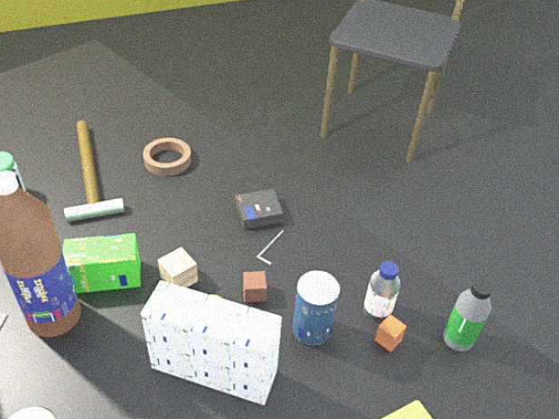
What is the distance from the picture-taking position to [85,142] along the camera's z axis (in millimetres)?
1285

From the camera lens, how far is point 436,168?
2407 mm

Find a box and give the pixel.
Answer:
[212, 341]

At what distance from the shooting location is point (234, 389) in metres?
0.892

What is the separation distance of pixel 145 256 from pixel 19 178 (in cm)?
31.0

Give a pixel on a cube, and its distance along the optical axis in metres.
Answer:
(178, 268), 1.016 metres

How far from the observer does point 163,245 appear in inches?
44.00

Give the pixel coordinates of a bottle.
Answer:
(382, 292)

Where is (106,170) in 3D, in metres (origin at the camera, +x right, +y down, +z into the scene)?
(-0.375, -0.085, 1.262)

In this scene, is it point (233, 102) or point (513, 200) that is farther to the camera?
point (233, 102)

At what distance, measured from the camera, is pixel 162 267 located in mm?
1029

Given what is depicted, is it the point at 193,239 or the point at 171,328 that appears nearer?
the point at 171,328

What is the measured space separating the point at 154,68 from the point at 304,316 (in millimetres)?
2206

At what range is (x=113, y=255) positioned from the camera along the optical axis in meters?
0.995

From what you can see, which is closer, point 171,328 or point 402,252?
point 171,328

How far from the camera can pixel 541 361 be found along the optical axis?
0.977 meters

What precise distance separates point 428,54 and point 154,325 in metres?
1.677

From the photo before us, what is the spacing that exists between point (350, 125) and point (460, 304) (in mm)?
1745

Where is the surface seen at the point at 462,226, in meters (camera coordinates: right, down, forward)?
(0.681, 0.064, 2.174)

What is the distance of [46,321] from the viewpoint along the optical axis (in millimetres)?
933
